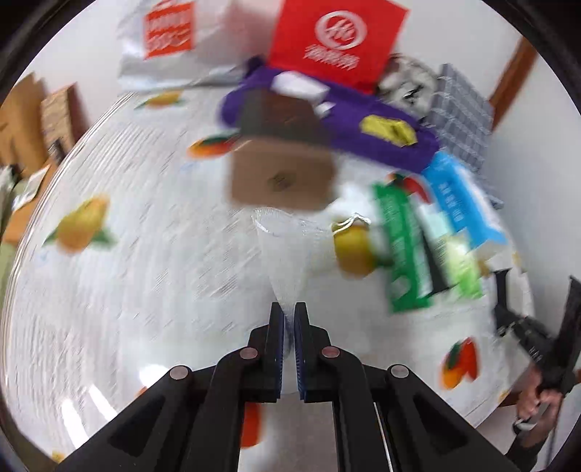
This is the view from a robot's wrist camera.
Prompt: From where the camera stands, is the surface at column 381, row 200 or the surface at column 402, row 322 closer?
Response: The surface at column 402, row 322.

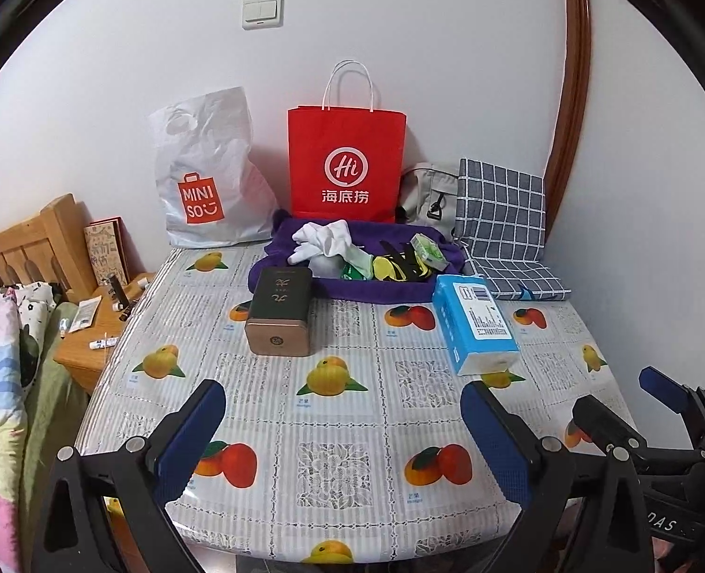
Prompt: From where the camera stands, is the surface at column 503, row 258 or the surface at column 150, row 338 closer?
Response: The surface at column 150, row 338.

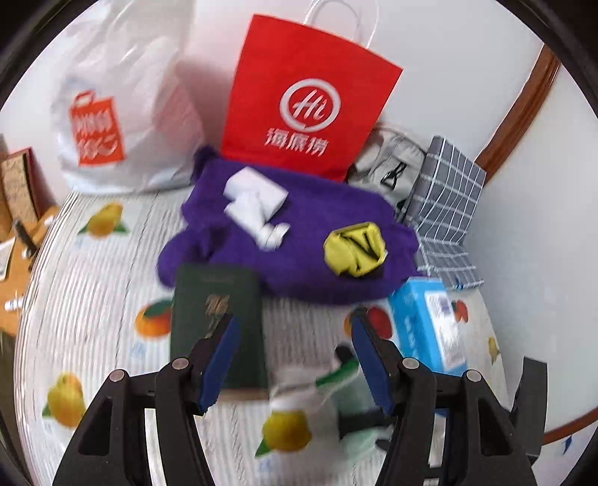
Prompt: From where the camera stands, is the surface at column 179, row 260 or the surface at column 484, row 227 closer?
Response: The surface at column 179, row 260.

